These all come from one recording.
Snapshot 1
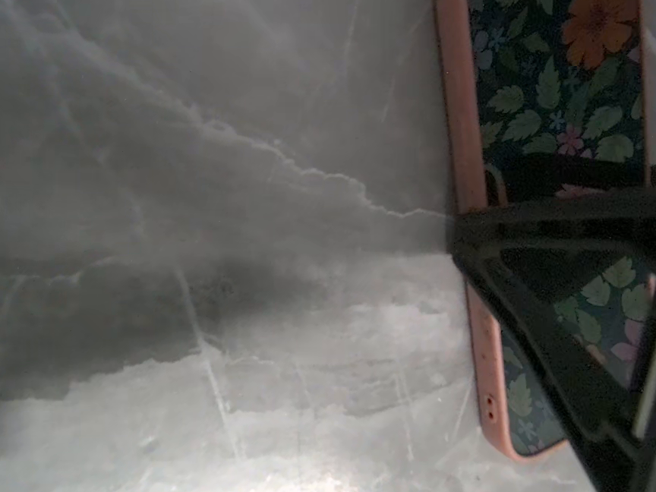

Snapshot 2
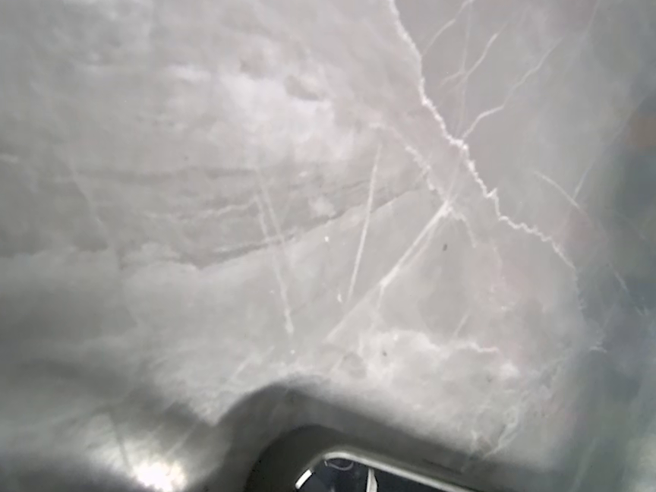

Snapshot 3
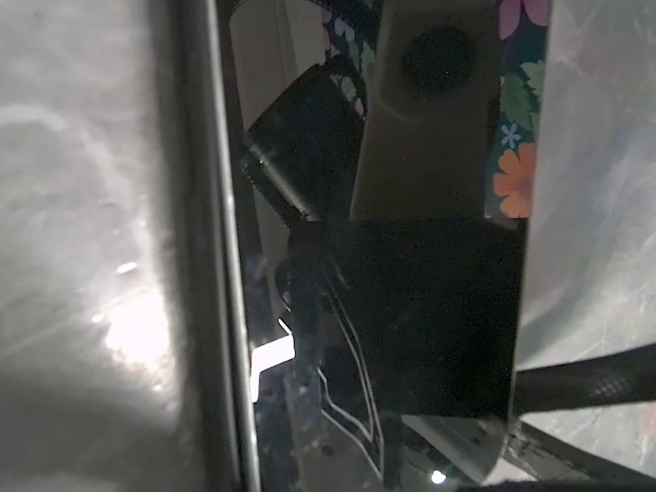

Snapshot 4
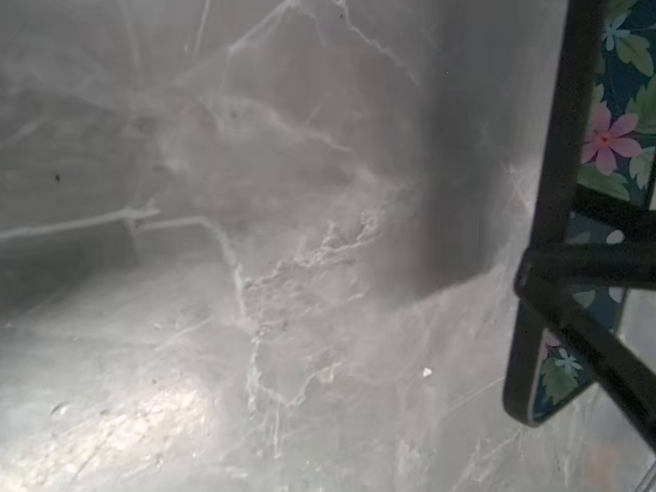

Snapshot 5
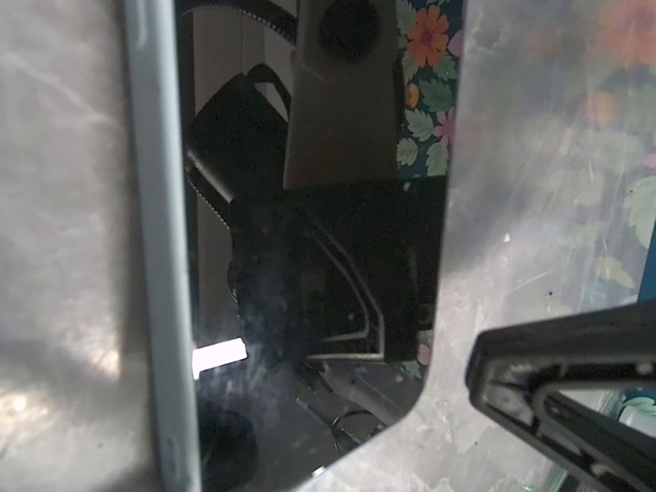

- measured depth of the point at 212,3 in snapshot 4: 13.3cm
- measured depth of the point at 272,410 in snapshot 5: 9.9cm
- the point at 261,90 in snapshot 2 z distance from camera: 9.4cm
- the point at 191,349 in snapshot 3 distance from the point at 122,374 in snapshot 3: 1.2cm
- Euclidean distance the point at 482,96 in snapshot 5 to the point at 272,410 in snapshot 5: 11.8cm
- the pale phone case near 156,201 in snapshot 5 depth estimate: 7.5cm
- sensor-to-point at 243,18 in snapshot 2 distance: 9.0cm
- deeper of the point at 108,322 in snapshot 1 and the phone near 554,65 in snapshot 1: the phone near 554,65 in snapshot 1
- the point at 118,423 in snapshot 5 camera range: 7.9cm
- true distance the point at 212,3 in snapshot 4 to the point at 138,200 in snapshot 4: 5.2cm
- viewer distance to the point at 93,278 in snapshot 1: 11.4cm
